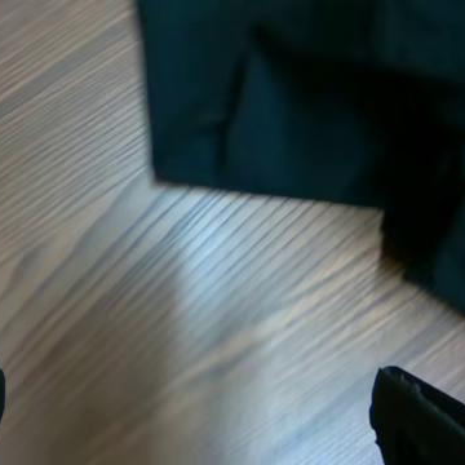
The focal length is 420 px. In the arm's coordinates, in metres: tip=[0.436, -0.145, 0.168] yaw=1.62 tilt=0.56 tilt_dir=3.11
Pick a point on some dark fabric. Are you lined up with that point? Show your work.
Dark fabric: pixel (411, 107)
Spot straight below the gripper: (174, 315)
Gap right in the picture ~ 0.157 m
Gap up in the picture ~ 0.138 m
Picture right, in the arm's axes = (cos(yaw), sin(yaw)) = (cos(1.62), sin(1.62)) = (-0.049, 0.999)
Picture up, in the arm's axes = (-sin(yaw), cos(yaw)) = (-0.999, -0.049)
Move = gap right * picture right + gap up * picture up = 0.157 * (-0.049, 0.999) + 0.138 * (-0.999, -0.049) = (-0.146, 0.150) m
Target = tip + move = (0.436, -0.145) + (-0.146, 0.150) = (0.290, 0.005) m
Length of the move = sqrt((-0.146)**2 + 0.150**2) = 0.209 m
Lined up (within 0.02 m)? 0.209 >= 0.02, so no
